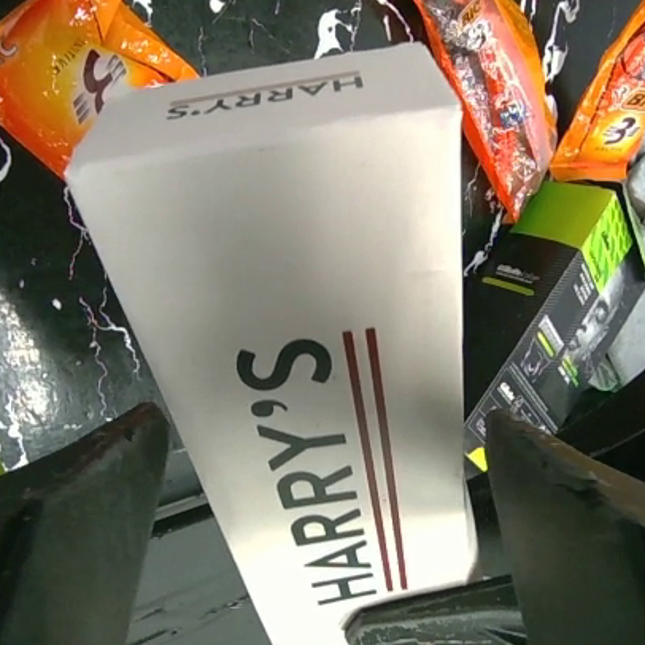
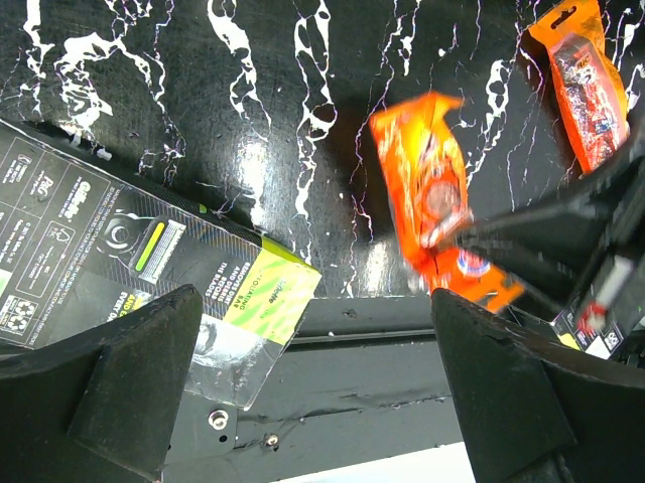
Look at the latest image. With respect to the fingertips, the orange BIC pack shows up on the right side of the frame.
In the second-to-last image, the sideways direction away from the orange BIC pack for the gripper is right.
